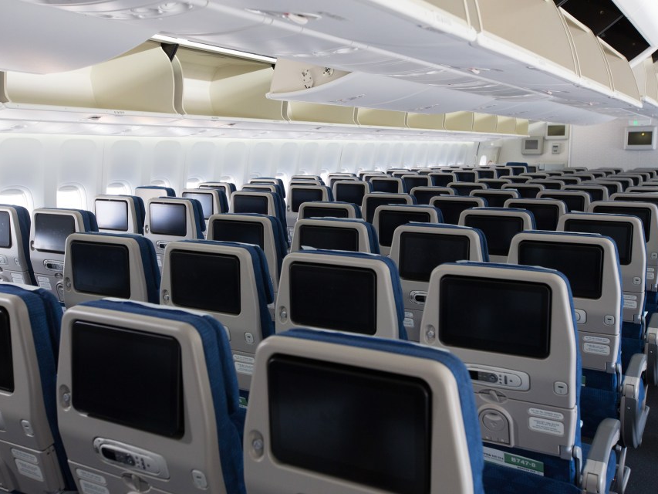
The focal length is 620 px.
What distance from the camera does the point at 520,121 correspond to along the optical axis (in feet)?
81.5

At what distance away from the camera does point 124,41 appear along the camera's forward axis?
3834 mm

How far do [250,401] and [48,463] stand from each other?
1.13 meters

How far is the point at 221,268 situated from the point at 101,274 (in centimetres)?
109

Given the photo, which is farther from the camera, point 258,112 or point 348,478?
point 258,112

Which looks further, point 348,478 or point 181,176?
point 181,176

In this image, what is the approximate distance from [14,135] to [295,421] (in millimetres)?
8349

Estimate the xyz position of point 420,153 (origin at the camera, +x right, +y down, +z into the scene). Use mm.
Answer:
(3564, -3613, 24149)

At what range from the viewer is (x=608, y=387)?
3.77m

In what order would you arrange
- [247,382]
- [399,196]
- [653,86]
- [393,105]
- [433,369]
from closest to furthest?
[433,369] < [247,382] < [399,196] < [393,105] < [653,86]

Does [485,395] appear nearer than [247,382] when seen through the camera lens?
Yes

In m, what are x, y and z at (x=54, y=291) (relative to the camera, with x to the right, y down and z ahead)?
(-2.57, 0.42, 5.76)

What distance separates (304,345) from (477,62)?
3772 millimetres

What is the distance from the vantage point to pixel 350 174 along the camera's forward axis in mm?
15075

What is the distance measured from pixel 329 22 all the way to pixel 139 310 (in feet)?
6.39

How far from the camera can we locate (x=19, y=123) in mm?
7373

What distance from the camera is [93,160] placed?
10.0 metres

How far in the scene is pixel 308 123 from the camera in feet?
36.8

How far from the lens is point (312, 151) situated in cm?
1698

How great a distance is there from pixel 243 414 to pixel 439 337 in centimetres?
101

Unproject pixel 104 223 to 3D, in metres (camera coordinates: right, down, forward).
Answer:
(-2.71, -0.28, 7.44)

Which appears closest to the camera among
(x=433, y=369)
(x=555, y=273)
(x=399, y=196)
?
(x=433, y=369)

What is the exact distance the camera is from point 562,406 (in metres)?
2.57
